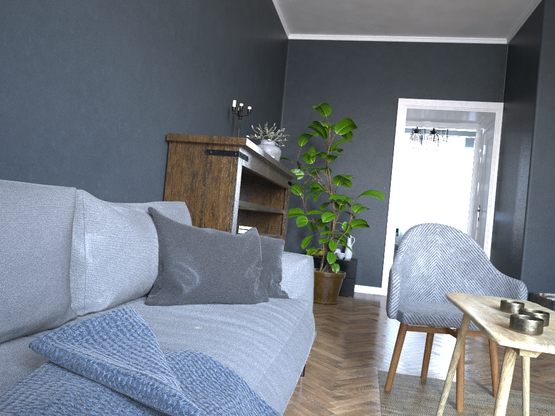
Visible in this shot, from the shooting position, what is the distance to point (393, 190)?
553 cm

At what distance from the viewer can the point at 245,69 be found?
411 centimetres

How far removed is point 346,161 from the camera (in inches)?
223

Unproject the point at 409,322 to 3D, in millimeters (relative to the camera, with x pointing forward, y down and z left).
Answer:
(2081, 461, -572)

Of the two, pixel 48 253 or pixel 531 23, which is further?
pixel 531 23

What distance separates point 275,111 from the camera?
5.45 metres

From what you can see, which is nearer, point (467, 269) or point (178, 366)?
point (178, 366)

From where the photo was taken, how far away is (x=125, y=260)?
5.05 feet

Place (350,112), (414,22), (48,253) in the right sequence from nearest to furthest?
(48,253), (414,22), (350,112)

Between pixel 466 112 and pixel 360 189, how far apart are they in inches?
62.2

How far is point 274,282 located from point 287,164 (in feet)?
12.5

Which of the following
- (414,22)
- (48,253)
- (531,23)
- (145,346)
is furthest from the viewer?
(414,22)

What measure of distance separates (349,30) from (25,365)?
17.6 feet

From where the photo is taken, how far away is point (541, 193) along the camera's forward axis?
13.8 ft

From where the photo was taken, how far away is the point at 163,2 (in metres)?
2.49

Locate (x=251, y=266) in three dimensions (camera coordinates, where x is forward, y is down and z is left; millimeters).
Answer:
(1860, 198, 102)

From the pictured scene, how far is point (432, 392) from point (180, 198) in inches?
63.7

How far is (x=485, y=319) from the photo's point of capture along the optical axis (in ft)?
4.06

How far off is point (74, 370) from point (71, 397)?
0.08m

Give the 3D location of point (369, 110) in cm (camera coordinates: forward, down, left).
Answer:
(563, -123, -108)

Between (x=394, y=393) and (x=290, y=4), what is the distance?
4139mm

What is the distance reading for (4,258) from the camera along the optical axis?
100 cm

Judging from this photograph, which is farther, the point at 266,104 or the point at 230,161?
the point at 266,104
